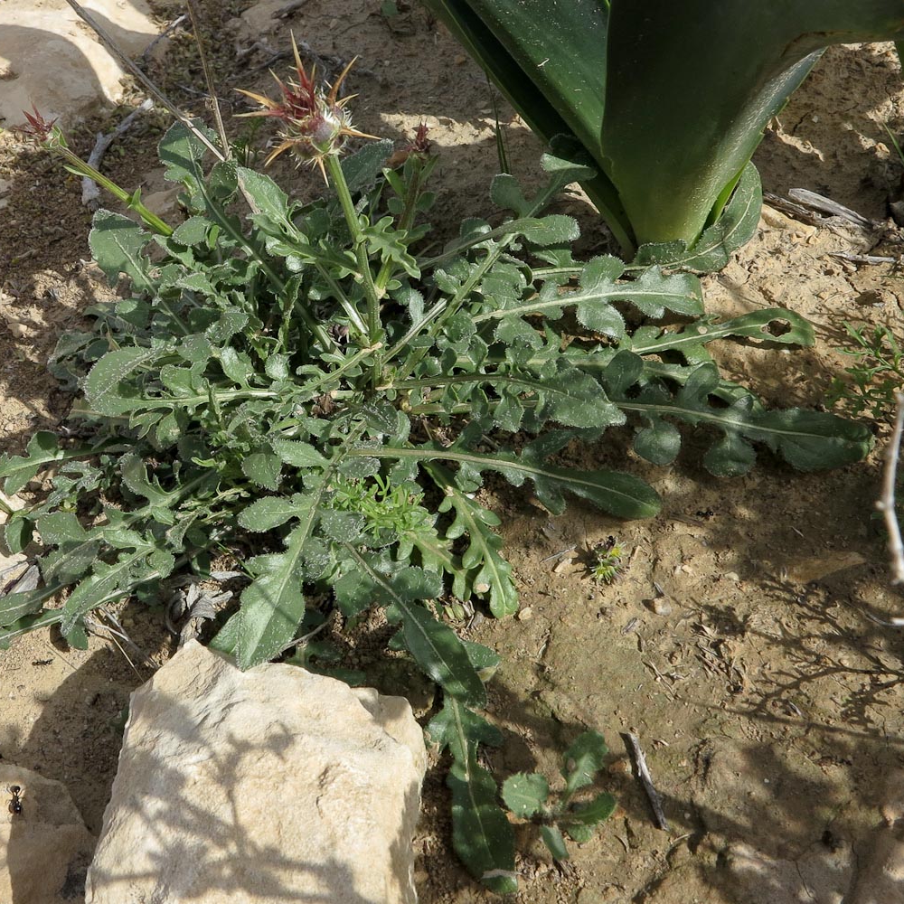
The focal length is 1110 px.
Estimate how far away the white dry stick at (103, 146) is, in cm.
67.0
